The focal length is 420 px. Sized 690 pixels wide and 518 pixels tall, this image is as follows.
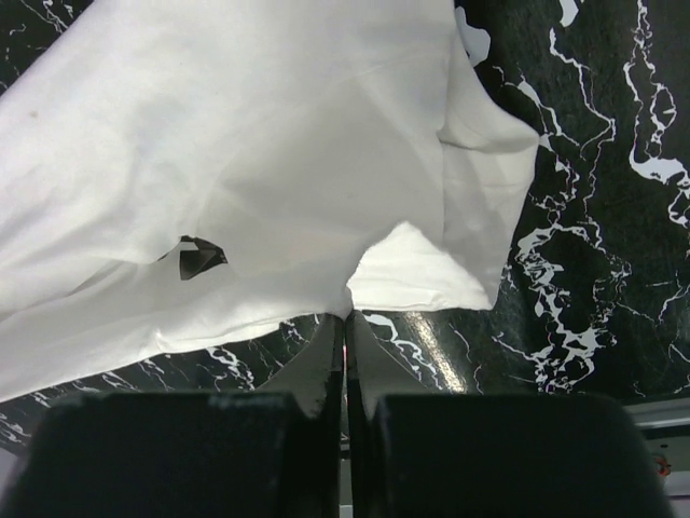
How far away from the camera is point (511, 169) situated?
0.248 metres

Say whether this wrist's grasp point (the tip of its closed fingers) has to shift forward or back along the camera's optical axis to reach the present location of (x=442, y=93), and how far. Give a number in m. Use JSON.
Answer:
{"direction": "forward", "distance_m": 0.080}

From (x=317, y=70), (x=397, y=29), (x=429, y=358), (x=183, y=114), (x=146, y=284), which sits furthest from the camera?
(x=429, y=358)

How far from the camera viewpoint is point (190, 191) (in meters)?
0.298

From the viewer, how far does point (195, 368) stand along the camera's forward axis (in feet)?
1.472

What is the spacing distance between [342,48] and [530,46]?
0.323ft

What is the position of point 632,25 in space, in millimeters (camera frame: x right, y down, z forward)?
(139, -117, 205)

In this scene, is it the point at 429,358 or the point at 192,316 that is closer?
the point at 192,316

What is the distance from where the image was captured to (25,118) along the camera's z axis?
0.272 m

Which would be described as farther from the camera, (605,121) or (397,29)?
(605,121)

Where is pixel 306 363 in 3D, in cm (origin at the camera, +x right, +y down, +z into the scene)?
(-1.0, 2.3, 9.6)

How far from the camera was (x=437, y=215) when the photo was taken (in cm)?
27.0

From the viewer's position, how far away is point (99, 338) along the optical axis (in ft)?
1.224

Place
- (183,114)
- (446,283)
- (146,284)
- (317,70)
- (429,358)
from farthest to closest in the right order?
(429,358), (146,284), (446,283), (183,114), (317,70)

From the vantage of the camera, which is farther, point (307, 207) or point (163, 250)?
point (163, 250)

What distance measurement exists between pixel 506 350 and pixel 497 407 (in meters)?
0.358

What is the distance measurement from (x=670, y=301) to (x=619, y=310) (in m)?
0.033

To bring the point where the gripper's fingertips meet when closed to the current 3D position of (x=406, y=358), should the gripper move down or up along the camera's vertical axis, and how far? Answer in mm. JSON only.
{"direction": "down", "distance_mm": 68}

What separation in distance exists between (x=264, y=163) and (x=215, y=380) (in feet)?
0.917

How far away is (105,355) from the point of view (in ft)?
1.226

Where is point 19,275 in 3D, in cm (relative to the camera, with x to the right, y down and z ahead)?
(-29.1, 1.1, 36.8)

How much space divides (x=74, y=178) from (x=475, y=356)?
350mm

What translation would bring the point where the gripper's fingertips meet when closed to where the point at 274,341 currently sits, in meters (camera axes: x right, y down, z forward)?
(-0.069, 0.054, 0.250)

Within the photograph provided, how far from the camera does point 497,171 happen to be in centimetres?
25.1

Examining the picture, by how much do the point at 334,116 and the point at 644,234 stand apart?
0.707 feet

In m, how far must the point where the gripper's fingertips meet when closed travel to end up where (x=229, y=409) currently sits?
0.116

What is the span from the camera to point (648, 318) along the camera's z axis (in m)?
0.320
